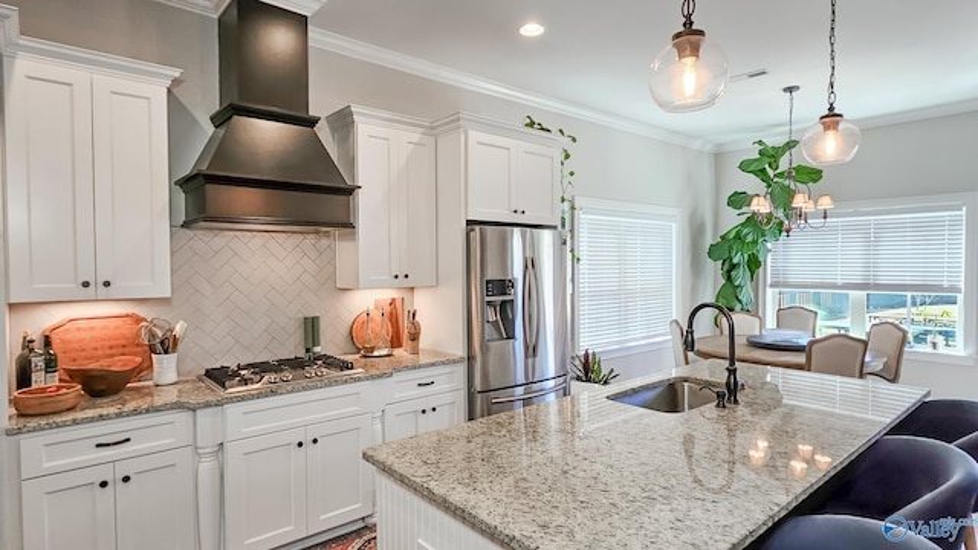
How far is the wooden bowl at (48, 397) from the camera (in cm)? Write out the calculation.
Endpoints: (12, 404), (84, 394)
Physical span: about 29.9 cm
Span in the image = sqrt((84 - 12)^2 + (404 - 394)^2) = 73 px
Focal length: about 530 px
Depth = focal length * physical span / span in the image = 530 * 29.9 / 73 = 217.1 cm
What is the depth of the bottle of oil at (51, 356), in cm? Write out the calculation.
Endpoints: (48, 333), (52, 383)
Physical span: about 22.6 cm
Span in the image = sqrt((52 - 48)^2 + (383 - 333)^2) = 50 px
Depth = focal length * physical span / span in the image = 530 * 22.6 / 50 = 239.6 cm
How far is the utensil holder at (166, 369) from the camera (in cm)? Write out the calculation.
Endpoints: (164, 353), (164, 385)
Physical span: about 16.1 cm
Span in the image = 385 - 353 = 32 px
Depth = focal length * physical span / span in the image = 530 * 16.1 / 32 = 266.7 cm
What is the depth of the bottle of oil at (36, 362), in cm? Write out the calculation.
Endpoints: (32, 338), (34, 386)
Physical span: about 21.6 cm
Span in the image = sqrt((34 - 32)^2 + (386 - 338)^2) = 48 px
Depth = focal length * physical span / span in the image = 530 * 21.6 / 48 = 238.5 cm
